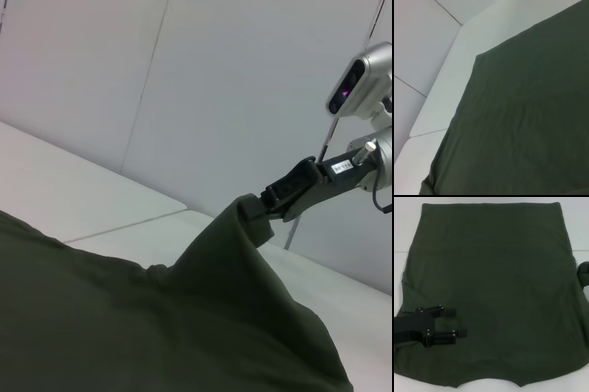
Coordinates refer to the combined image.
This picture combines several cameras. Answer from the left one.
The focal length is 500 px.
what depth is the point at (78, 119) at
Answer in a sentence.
The distance from the camera to the point at (78, 119) is 102.4 cm.
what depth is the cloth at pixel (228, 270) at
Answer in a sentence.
The distance from the camera to the cloth at pixel (228, 270) is 51.7 cm.
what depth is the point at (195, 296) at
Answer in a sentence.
The distance from the camera to the point at (195, 296) is 53.0 cm.
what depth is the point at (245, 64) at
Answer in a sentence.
The distance from the camera to the point at (245, 64) is 87.4 cm.
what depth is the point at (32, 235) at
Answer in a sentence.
The distance from the camera to the point at (32, 235) is 57.8 cm.
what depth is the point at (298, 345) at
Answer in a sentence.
The distance from the camera to the point at (298, 345) is 48.2 cm.
